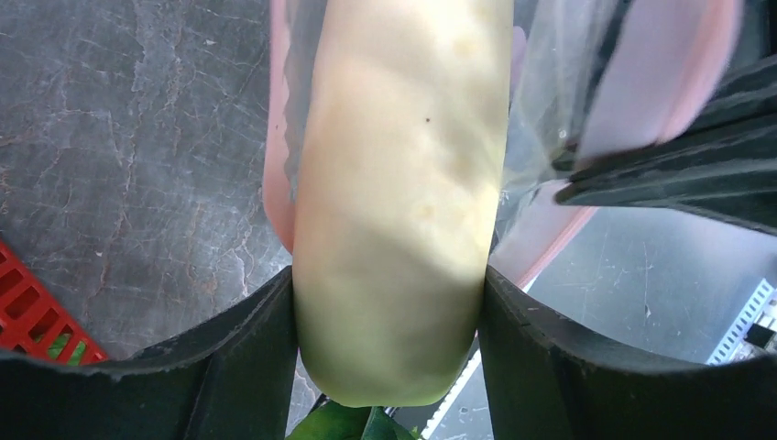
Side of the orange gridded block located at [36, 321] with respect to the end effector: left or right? Left
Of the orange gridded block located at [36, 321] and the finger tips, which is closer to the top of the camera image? The finger tips
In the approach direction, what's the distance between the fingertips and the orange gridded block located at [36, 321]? Approx. 2.6 centimeters
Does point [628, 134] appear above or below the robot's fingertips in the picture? Above
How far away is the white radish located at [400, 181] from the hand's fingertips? Approx. 5.3 centimeters
